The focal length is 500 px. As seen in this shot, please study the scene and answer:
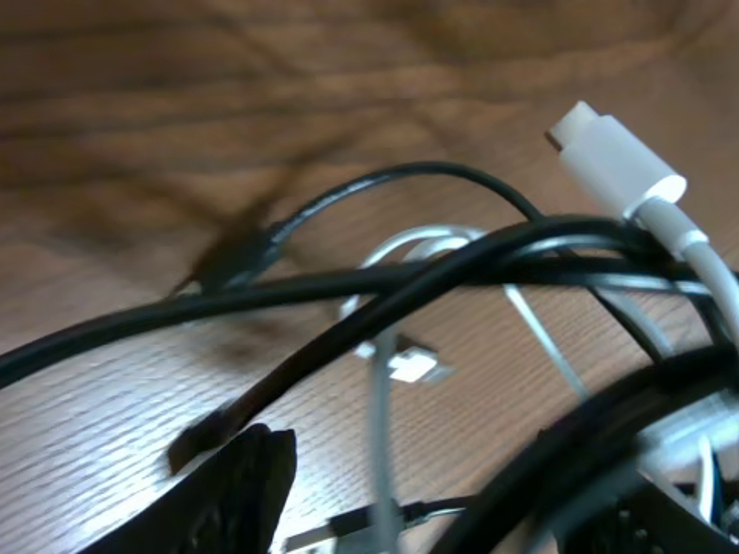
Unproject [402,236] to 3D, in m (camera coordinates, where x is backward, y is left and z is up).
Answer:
(-0.213, -0.014, 0.017)

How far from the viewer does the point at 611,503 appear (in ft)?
0.21

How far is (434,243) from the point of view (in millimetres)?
222

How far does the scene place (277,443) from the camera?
9.6 cm

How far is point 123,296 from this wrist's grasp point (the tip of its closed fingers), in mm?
114

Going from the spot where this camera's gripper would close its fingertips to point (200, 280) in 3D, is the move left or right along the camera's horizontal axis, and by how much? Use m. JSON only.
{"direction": "left", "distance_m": 0.065}

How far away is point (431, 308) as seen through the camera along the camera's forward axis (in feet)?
0.73

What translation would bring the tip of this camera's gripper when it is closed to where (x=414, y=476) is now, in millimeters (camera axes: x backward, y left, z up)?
(-134, -13, -58)

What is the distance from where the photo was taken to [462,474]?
243 millimetres

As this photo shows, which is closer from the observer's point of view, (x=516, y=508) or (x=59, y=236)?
(x=516, y=508)

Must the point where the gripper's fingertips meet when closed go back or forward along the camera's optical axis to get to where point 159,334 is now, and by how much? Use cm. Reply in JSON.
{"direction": "forward", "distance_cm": 7.7}

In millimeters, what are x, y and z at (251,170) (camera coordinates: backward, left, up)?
(-180, 41, 38)

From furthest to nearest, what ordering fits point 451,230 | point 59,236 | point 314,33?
point 451,230, point 314,33, point 59,236

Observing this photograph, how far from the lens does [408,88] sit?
0.680 feet

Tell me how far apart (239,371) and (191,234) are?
5.1 cm

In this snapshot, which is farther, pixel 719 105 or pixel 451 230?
pixel 719 105

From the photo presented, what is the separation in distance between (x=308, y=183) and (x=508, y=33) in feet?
0.41

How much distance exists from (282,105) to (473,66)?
0.09 metres

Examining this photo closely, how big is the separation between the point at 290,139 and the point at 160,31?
2.00 inches

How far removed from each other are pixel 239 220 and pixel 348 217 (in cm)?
4.2

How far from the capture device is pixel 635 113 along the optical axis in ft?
0.93

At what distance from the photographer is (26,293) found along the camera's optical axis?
0.15 m

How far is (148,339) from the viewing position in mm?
170

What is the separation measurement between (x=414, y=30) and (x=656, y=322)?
24.4 centimetres

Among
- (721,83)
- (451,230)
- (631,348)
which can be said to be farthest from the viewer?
(721,83)

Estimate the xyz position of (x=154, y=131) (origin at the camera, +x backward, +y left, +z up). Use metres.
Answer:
(-0.165, 0.067, 0.046)
